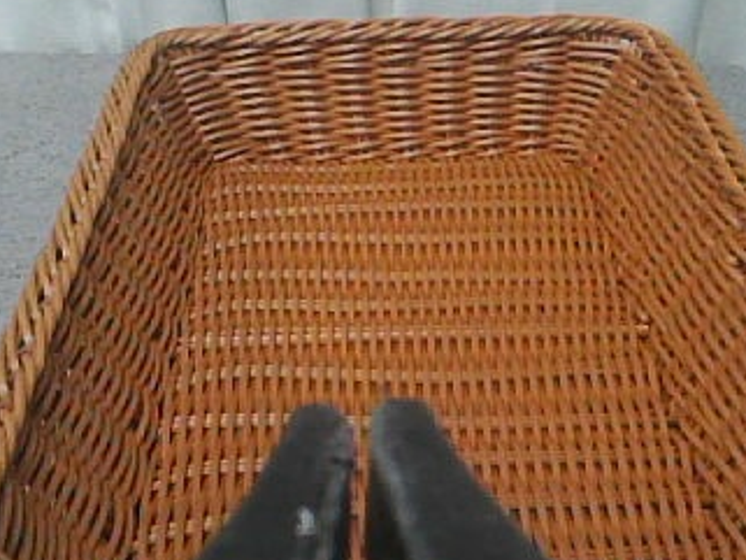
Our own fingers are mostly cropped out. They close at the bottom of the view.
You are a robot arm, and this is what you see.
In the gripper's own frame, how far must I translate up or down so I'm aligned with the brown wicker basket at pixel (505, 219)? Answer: down 9.8 cm
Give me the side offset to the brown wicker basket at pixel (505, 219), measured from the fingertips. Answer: right 6.8 cm
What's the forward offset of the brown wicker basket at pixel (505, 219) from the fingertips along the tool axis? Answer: roughly 34.9 cm
